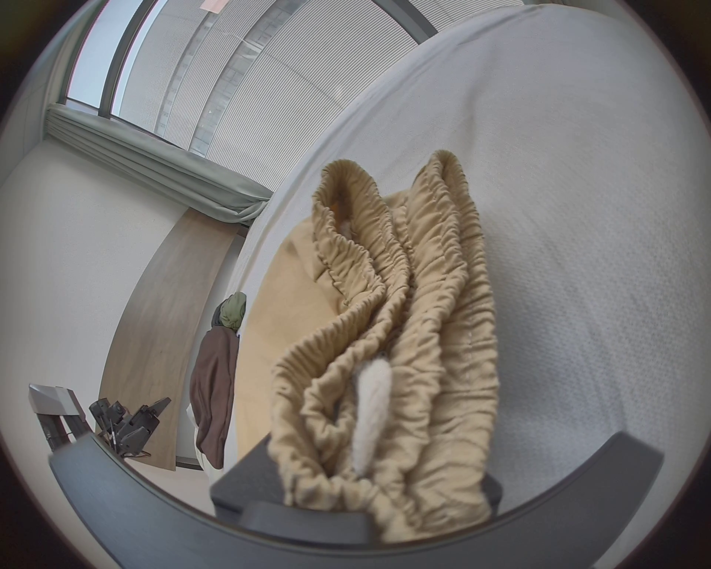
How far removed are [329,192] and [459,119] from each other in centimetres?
13.1

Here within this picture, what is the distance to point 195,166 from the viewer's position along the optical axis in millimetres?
832

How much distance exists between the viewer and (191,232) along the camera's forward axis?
0.95 m

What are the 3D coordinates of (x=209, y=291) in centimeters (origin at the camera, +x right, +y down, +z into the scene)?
(-79.1, 3.5, 89.8)

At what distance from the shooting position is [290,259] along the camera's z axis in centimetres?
20.6

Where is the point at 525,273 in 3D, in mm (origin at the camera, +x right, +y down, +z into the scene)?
(70, -5, 63)

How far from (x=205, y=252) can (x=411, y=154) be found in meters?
1.26

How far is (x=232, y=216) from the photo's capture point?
42.79 inches

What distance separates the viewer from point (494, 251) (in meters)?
0.08

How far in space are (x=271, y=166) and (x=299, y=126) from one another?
0.31 m

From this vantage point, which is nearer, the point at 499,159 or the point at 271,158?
the point at 499,159

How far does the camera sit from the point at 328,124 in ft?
2.96

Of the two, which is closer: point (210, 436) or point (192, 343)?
point (210, 436)

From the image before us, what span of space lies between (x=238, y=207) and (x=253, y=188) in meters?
0.16

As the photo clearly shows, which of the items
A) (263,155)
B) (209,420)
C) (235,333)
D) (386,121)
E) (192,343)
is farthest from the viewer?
(263,155)

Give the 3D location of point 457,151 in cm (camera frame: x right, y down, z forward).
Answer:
(7.4, -9.5, 11.0)

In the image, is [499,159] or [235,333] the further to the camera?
[235,333]

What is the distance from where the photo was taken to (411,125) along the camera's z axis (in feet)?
0.57

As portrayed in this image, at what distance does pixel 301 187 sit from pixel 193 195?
3.410 ft

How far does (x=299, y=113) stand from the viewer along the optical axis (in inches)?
32.82

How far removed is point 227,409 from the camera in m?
0.31

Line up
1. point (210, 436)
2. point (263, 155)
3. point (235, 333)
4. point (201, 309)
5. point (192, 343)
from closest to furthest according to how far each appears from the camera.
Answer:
point (210, 436), point (235, 333), point (192, 343), point (201, 309), point (263, 155)

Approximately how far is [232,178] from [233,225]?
1.065ft
